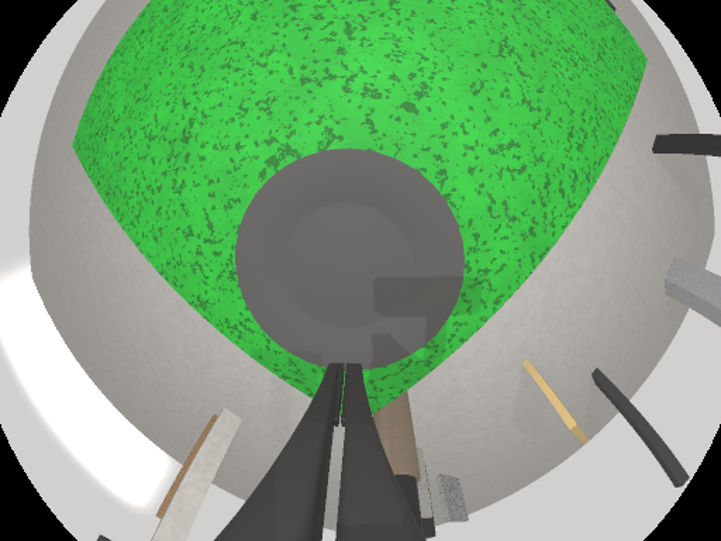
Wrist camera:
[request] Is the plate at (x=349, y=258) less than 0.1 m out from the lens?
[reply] no
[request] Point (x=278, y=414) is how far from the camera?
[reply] around 1.502 m
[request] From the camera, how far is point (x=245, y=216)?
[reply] around 0.203 m
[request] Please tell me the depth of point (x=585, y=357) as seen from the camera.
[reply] around 1.300 m
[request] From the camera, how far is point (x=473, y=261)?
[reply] around 0.225 m
